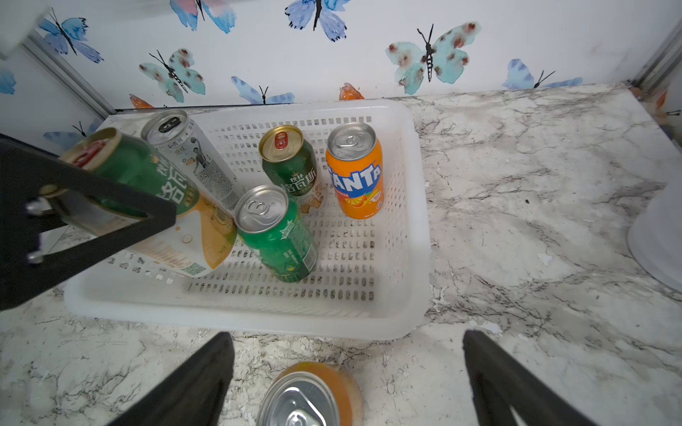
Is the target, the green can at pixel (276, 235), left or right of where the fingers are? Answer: Pretty sure it's left.
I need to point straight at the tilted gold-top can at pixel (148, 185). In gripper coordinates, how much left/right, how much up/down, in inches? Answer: Go 4.8 inches left and 1.4 inches up.
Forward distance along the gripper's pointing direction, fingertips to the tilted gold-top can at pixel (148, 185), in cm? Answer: About 7.4 centimeters.
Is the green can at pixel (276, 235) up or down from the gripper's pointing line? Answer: Go down.
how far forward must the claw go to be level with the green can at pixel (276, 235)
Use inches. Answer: 4.9 inches more.
